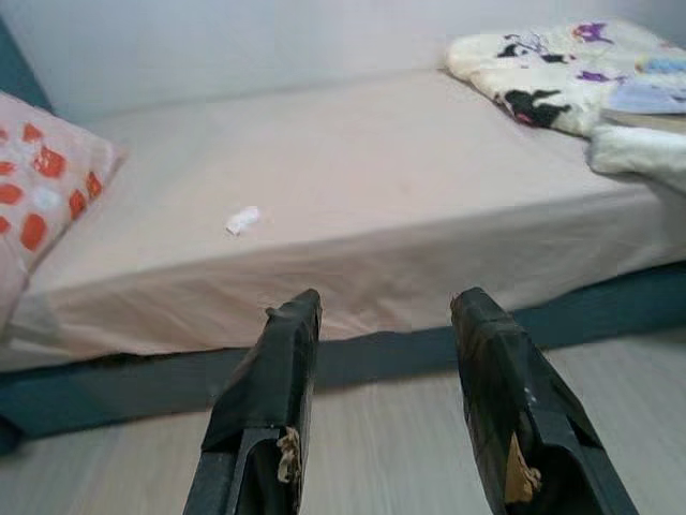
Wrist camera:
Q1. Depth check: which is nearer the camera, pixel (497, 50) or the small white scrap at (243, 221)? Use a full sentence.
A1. For pixel (497, 50) versus the small white scrap at (243, 221), closer to the camera is the small white scrap at (243, 221).

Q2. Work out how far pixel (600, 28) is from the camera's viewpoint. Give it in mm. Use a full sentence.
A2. Looking through the camera, pixel (600, 28) is about 1291 mm away.

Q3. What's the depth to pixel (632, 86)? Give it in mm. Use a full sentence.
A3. Pixel (632, 86) sits 869 mm from the camera.

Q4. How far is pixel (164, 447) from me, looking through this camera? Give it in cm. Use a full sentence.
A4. Pixel (164, 447) sits 93.8 cm from the camera.

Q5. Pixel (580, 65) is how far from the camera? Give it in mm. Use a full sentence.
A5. The range from the camera to pixel (580, 65) is 1094 mm.

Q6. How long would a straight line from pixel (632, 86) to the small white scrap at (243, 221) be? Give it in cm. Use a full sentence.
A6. A string stretched from pixel (632, 86) to the small white scrap at (243, 221) would measure 81.6 cm.

